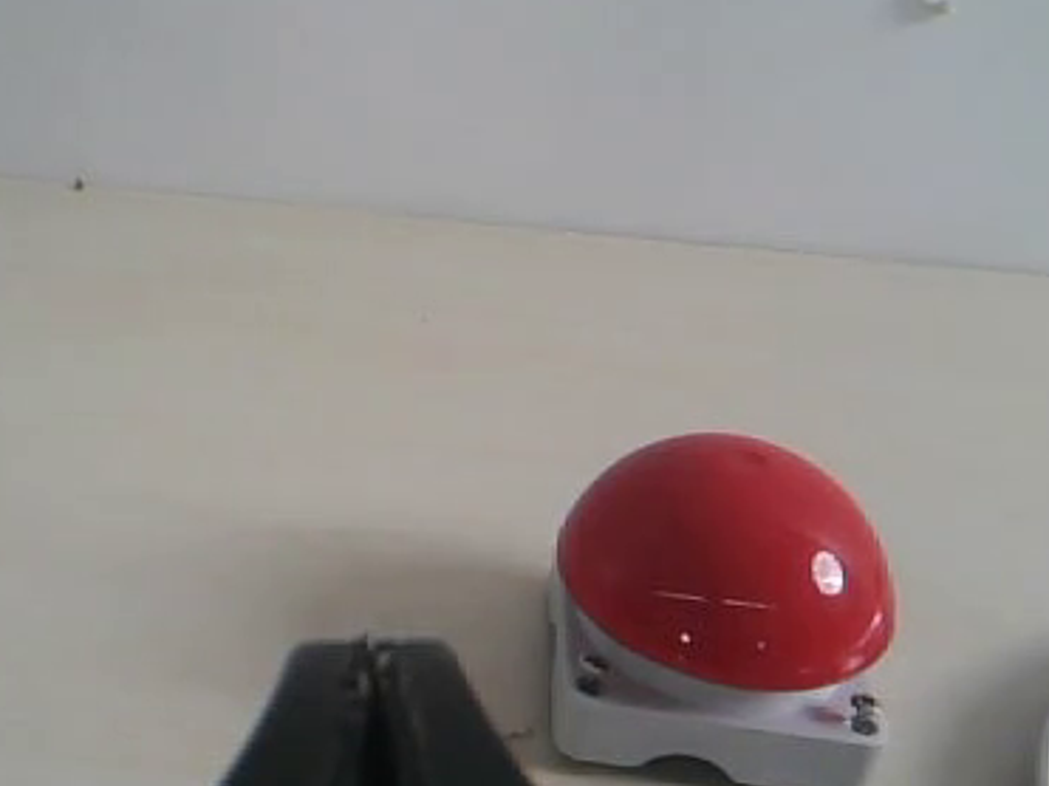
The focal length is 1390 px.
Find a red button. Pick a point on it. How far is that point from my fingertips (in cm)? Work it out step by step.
Where the fingertips would meet: pixel (379, 742), depth ~ 12.0 cm
Red button: pixel (725, 561), depth ~ 36.0 cm
Ahead = object depth - fingertip depth = 36.0 - 12.0 = 24.0 cm
Right of the fingertips ~ 9.3 cm
Down from the fingertips ~ 1.7 cm
Straight-line distance = sqrt(ahead**2 + right**2 + down**2) = sqrt(24.0**2 + 9.3**2 + 1.7**2) = 25.8 cm
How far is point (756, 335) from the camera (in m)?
0.624
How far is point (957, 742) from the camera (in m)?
0.405
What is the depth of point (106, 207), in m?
0.722
